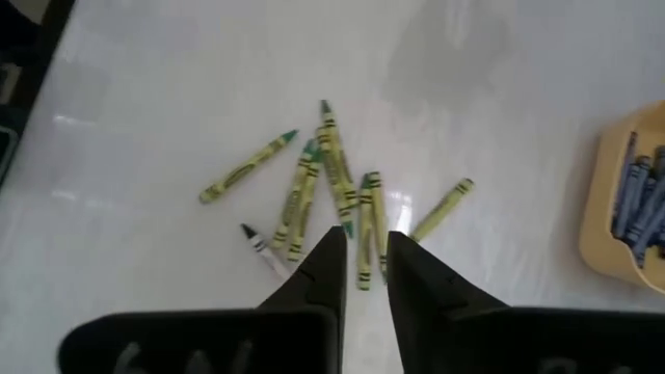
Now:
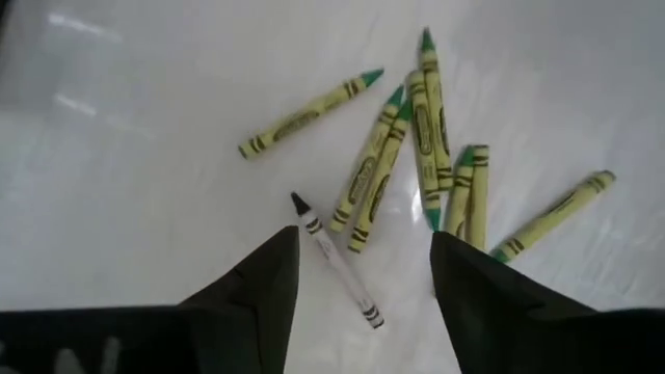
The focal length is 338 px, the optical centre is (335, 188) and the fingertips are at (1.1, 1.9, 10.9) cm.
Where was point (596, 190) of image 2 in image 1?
[462, 193]
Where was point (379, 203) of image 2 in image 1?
[307, 222]
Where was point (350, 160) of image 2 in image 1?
[281, 195]
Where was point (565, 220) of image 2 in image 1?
[445, 217]
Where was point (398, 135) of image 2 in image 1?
[313, 173]
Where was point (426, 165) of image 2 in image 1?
[337, 191]
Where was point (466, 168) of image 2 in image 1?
[366, 190]
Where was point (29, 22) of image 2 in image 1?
[42, 126]
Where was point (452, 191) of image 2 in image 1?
[359, 207]
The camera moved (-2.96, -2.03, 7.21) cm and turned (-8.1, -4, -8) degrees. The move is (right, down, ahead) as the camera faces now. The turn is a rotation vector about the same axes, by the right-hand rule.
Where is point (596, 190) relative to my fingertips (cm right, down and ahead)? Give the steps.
In image 1: (462, 193)
Lens distortion: small
Corrected for the turn = (462, 193) rotated by (8.1, 4, 8) degrees = (492, 165)
Shift in x = 492 - 596 = -104 px
Pixels from centre = 492 - 335 = 157 px
Depth = (focal length · move right - pixels from centre · move ahead) / shift = (338 · (-2.96) - 157 · 7.21) / (-104) = (-1000.48 - 1131.97) / (-104) = -2132.45 / (-104) = 20.5 cm
Right of the camera ≈ 16.1 cm
Down from the camera ≈ 0.2 cm
Offset = (right, down, depth) - fingertips = (16.1, 0.2, 20.5) - (1.1, 1.9, 10.9) = (15.0, -1.7, 9.6) cm
Would closing now pinch that exact spot? no
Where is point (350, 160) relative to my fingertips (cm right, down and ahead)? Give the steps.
In image 1: (281, 195)
Lens distortion: small
Corrected for the turn = (281, 195) rotated by (8.1, 4, 8) degrees = (307, 141)
Shift in x = 307 - 350 = -43 px
Pixels from centre = 307 - 335 = -28 px
Depth = (focal length · move right - pixels from centre · move ahead) / shift = (338 · (-2.96) - (-28) · 7.21) / (-43) = (-1000.48 - (-201.88)) / (-43) = -798.6 / (-43) = 18.6 cm
Right of the camera = (x - centre x) · depth / focal length = (350 - 335) · 18.6 / 338 = 0.8 cm
Down from the camera = (y - centre y) · depth / focal length = (160 - 188) · 18.6 / 338 = -1.5 cm
Offset = (right, down, depth) - fingertips = (0.8, -1.5, 18.6) - (1.1, 1.9, 10.9) = (-0.3, -3.4, 7.7) cm
Would closing now pinch that exact spot? no
